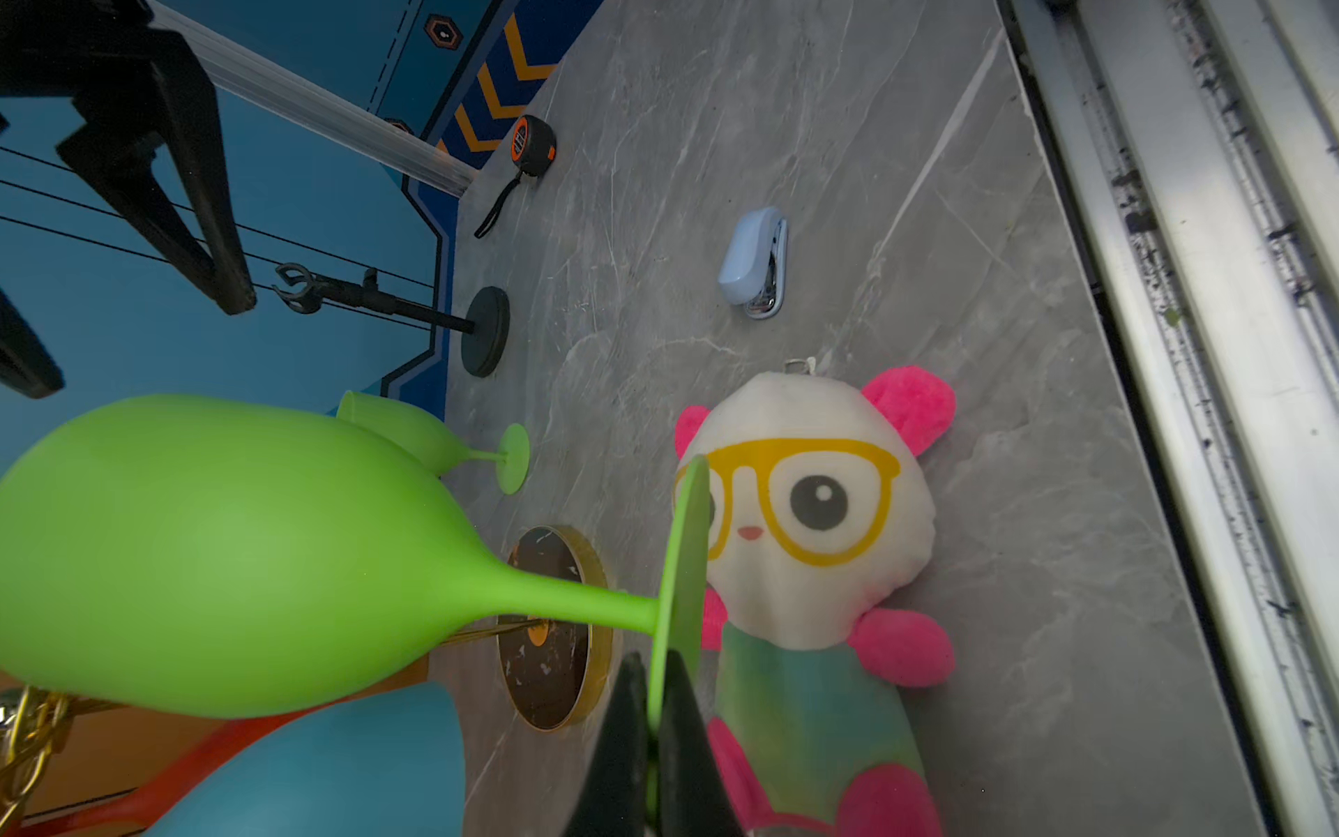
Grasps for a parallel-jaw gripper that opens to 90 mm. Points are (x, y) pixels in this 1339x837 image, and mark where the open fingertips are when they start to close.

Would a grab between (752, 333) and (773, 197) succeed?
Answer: Yes

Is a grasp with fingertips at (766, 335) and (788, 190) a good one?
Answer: Yes

